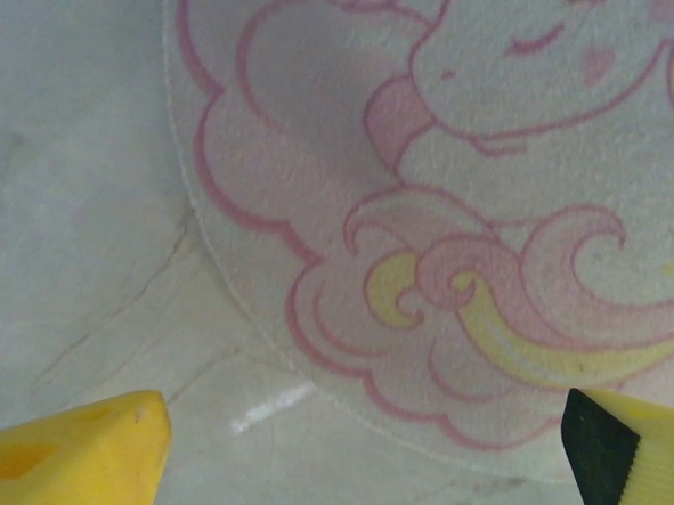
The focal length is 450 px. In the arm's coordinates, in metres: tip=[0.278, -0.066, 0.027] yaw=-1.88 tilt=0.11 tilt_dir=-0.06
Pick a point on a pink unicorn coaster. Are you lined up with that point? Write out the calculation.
Pink unicorn coaster: at (490, 197)
Going straight down, the gripper lands at: (368, 367)
Gap right in the picture ≈ 0.026 m
Gap up in the picture ≈ 0.042 m
Picture right, in the arm's axes = (cos(yaw), sin(yaw)) = (cos(-1.88), sin(-1.88)) = (-0.304, -0.953)
Picture up, in the arm's axes = (-sin(yaw), cos(yaw)) = (0.953, -0.304)
Move = gap right · picture right + gap up · picture up = 0.026 · (-0.304, -0.953) + 0.042 · (0.953, -0.304) = (0.032, -0.038) m
Goal = tip + move = (0.278, -0.066) + (0.032, -0.038) = (0.310, -0.104) m
Length of the move = √(0.032² + (-0.038)²) = 0.050 m
Lined up (within 0.02 m)? 0.050 ≥ 0.02, so no
